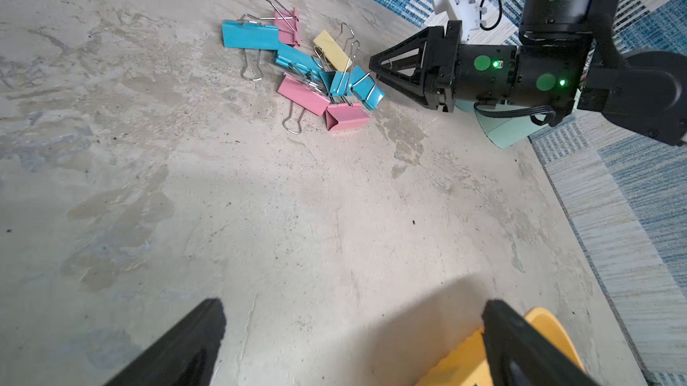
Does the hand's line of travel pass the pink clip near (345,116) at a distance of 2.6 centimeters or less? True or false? true
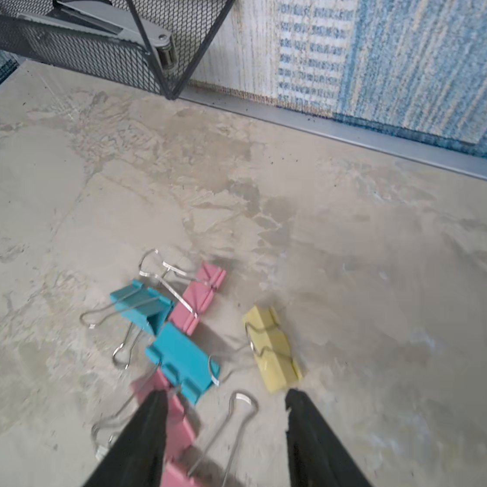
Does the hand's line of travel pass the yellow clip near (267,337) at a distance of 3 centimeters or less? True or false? false
